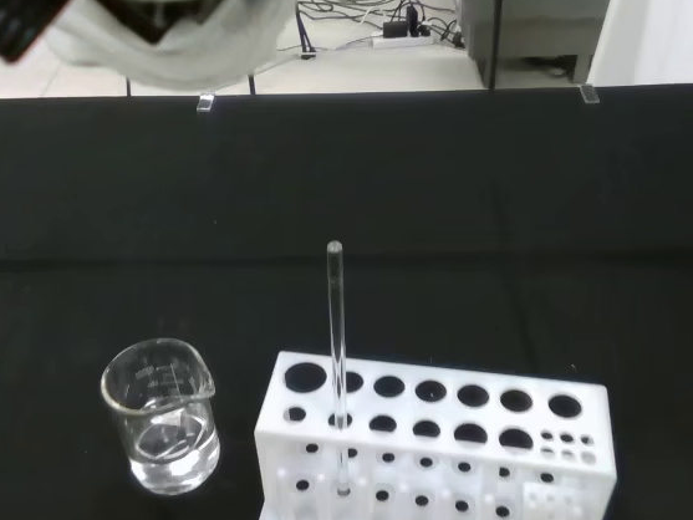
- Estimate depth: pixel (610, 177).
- approximately 84.9cm
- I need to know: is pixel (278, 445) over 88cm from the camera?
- no
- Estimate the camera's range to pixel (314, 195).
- approximately 83.5cm
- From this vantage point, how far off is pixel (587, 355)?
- approximately 65.0cm
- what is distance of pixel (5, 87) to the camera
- approximately 263.3cm
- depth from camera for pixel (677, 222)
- approximately 78.6cm
